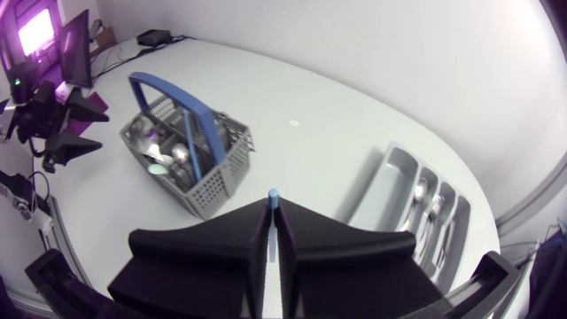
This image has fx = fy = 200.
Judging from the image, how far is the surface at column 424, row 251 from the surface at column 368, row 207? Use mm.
About 168 mm
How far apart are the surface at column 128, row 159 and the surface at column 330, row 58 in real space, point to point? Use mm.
About 666 mm
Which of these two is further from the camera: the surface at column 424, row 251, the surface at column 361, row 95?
The surface at column 361, row 95
